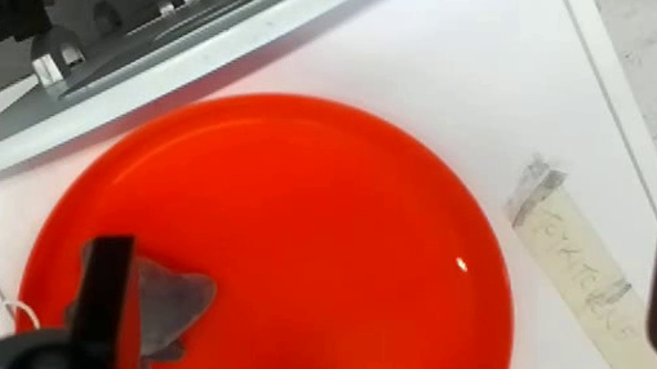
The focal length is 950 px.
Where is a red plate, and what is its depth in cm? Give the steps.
Position in the image: (272, 192)
Edge pixels: (60, 202), (511, 324)
Span in the image = √((511 − 60)² + (324 − 202)²) = 467 px
Real span ≈ 17.2 cm
Distance = focal length × real span ÷ span in the image = 950 × 17.2 ÷ 467 = 35.0 cm
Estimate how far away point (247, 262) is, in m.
0.36
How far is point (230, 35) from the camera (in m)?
0.29
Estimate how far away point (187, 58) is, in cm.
29.4
